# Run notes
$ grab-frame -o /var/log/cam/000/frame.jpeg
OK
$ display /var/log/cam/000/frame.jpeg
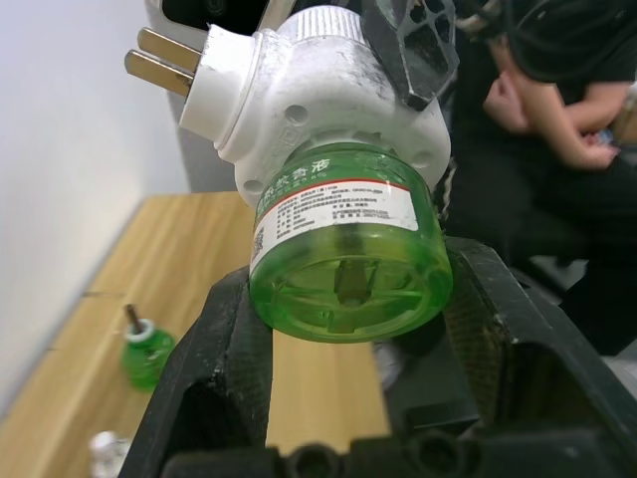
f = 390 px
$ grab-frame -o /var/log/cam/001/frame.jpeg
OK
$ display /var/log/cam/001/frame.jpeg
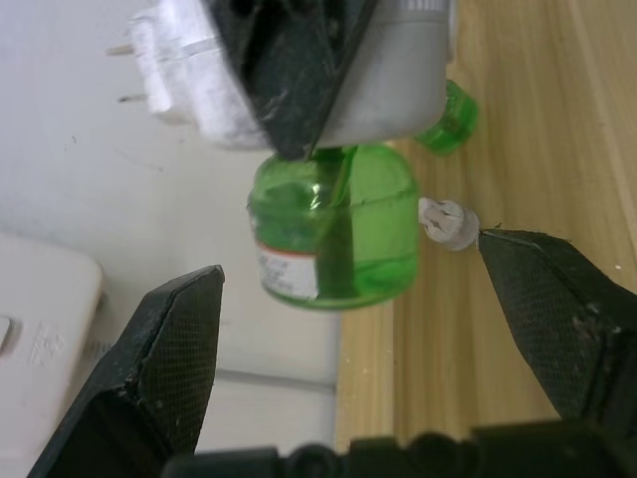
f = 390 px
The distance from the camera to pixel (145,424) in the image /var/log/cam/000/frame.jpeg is 2.3in.
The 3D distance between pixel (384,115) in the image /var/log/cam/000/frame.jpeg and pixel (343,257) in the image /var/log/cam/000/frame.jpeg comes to 1.5in.
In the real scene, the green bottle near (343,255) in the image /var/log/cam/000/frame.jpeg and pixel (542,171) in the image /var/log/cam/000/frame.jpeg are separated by 38.7in, point to point.
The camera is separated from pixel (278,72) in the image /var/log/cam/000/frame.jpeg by 3.6in.
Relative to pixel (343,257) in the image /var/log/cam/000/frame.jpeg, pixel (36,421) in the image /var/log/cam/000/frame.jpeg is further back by 7.3in.
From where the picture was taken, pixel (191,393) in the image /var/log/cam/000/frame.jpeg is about 2.4in away.
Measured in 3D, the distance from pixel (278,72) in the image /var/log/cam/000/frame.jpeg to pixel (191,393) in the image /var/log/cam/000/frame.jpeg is 2.8in.
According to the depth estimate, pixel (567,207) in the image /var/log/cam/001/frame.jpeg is 7.7in from the camera.
